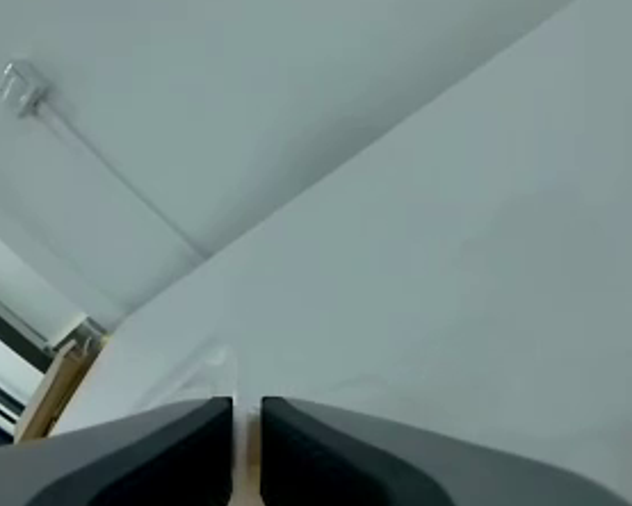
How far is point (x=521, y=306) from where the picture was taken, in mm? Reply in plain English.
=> In this image, the depth of point (x=521, y=306) is roughly 197 millimetres.
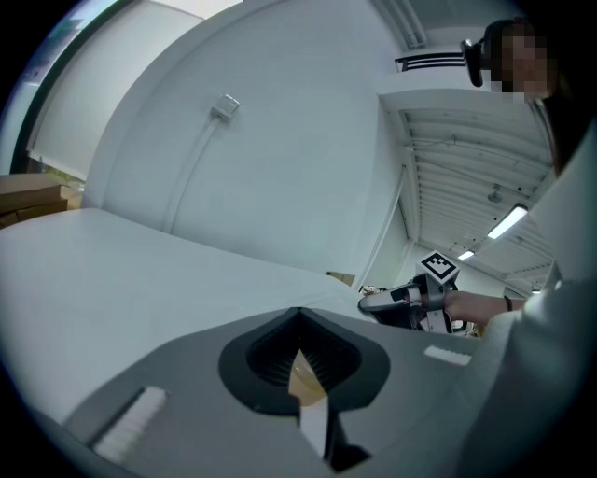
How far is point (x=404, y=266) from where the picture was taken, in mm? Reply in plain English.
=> In this image, the depth of point (x=404, y=266) is roughly 3814 millimetres.
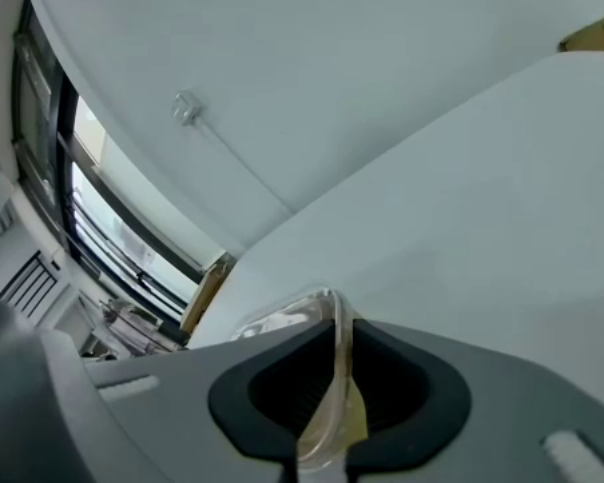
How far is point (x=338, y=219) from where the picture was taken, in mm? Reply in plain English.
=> In this image, the depth of point (x=338, y=219) is roughly 393 millimetres.
